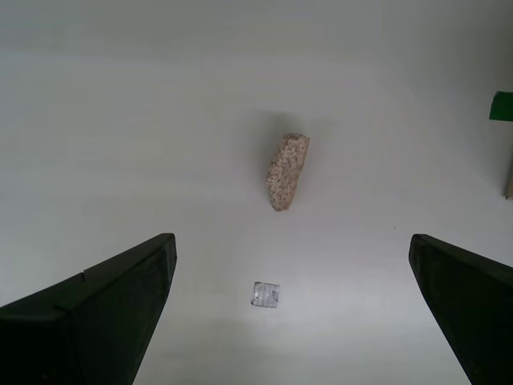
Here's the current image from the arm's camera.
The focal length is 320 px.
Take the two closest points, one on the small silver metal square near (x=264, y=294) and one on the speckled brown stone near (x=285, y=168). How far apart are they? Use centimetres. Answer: About 7.7 cm.
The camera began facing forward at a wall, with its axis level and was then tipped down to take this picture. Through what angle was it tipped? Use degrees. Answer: About 82 degrees.
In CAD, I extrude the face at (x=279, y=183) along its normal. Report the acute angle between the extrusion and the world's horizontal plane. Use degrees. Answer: About 51 degrees.
